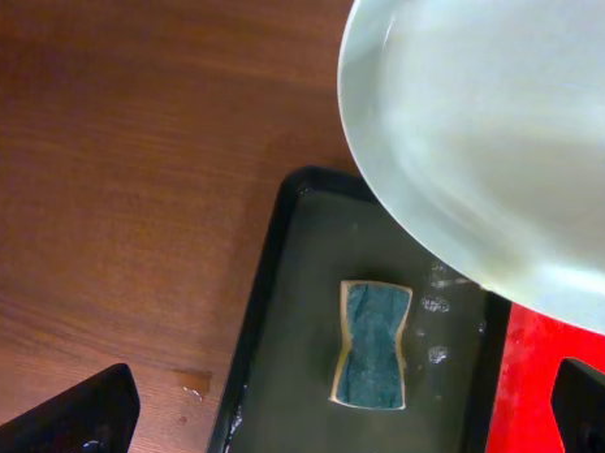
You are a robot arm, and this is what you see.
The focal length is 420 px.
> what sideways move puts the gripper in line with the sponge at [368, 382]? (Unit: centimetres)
right 1.6
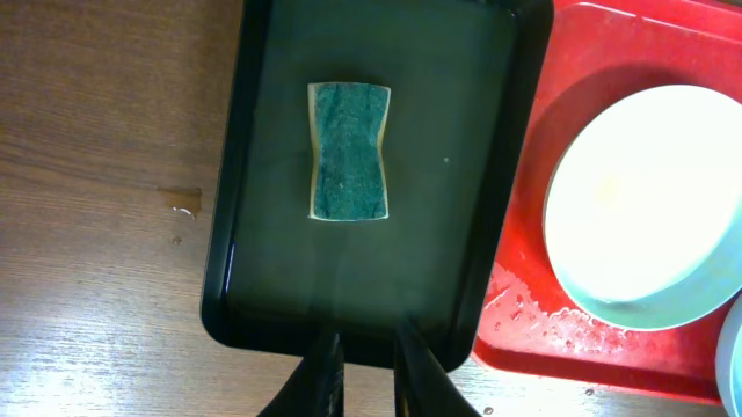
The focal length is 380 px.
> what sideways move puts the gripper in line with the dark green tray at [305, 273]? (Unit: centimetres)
left 4.9
